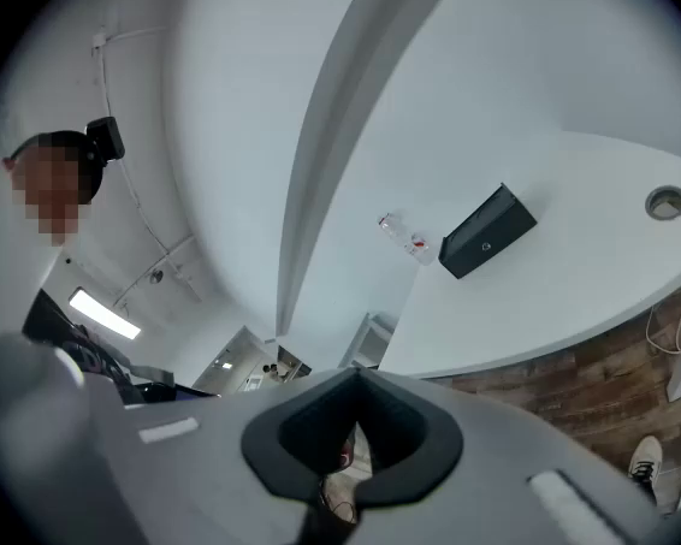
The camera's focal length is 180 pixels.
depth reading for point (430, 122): 46.2 cm
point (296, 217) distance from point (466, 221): 86.3 cm
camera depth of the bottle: 74.5 cm
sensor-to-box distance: 31.9 cm
